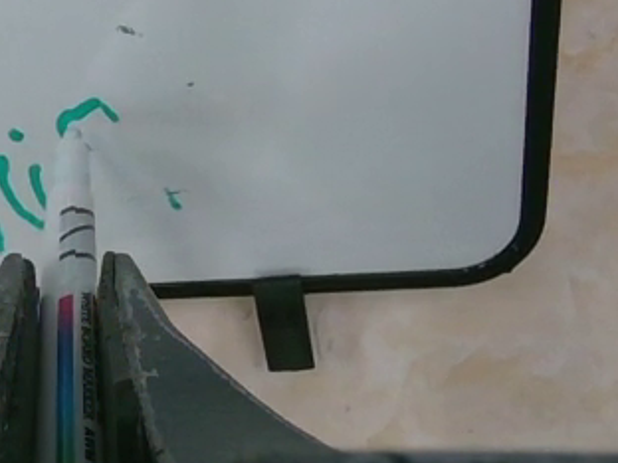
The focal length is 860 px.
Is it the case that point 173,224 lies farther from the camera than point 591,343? nope
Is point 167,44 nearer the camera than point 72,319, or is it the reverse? point 72,319
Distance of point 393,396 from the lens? 0.262 m
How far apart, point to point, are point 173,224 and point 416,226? 0.061 m
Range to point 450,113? 0.204 m
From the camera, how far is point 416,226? 0.224 m
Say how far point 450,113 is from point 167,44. 0.066 m
